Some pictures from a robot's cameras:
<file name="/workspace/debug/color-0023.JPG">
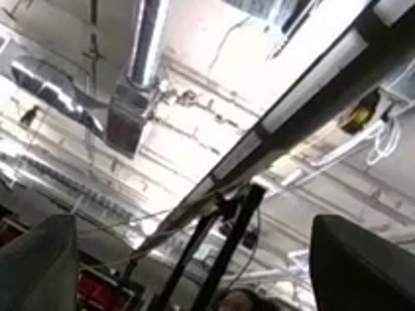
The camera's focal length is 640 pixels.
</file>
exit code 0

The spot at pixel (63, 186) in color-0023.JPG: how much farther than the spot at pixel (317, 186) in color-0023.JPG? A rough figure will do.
0.8 meters
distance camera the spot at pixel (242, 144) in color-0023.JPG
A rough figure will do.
3.2 meters
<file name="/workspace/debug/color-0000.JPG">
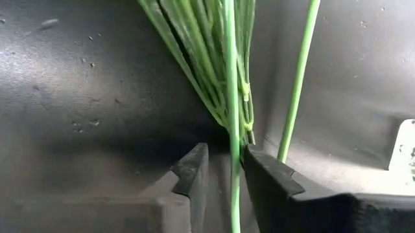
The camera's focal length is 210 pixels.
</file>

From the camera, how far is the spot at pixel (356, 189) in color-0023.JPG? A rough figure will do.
4.6 meters
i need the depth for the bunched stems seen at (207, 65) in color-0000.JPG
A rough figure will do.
0.1 meters
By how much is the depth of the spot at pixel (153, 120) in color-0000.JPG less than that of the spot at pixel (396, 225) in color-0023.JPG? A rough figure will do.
4.5 meters
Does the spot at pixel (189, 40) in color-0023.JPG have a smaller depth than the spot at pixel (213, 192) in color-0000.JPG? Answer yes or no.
No
